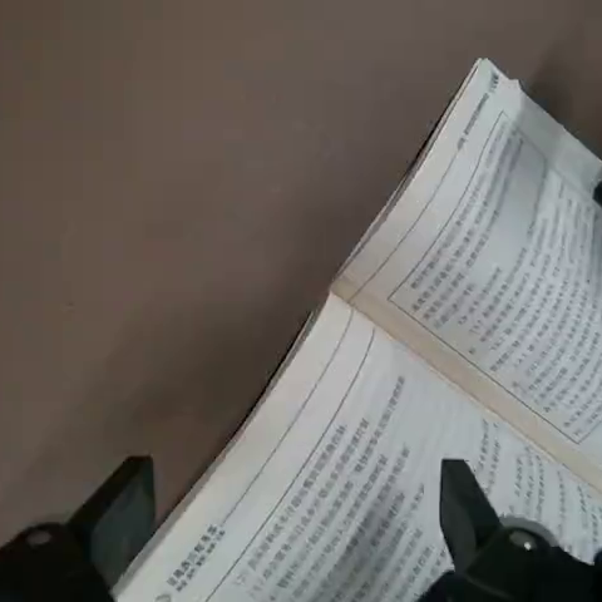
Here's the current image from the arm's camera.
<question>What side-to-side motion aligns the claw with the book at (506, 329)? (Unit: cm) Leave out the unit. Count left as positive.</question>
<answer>-8.8</answer>
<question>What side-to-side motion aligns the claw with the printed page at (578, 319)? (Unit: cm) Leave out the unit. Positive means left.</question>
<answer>-12.6</answer>
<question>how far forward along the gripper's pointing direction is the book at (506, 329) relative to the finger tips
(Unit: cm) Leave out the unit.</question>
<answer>6.8</answer>
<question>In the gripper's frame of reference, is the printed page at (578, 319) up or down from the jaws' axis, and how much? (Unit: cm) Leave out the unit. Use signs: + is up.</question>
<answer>3.6</answer>
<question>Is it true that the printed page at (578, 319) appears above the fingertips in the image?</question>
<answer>yes</answer>
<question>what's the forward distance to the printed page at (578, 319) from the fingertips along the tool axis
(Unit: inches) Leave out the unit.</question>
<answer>3.1</answer>
